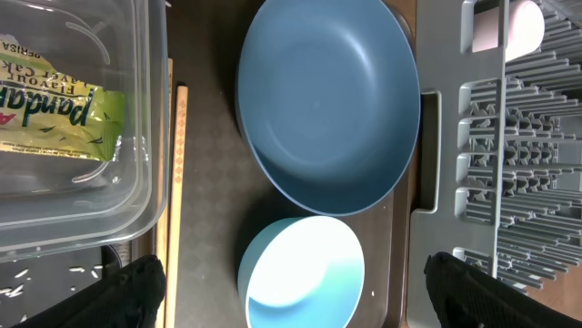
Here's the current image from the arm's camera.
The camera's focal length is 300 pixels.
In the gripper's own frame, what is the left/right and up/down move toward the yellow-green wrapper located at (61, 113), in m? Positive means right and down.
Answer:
(-0.129, -0.026)
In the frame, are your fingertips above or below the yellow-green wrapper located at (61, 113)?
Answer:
below
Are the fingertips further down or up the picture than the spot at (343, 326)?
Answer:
up
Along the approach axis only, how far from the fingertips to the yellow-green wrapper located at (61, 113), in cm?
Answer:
8.7
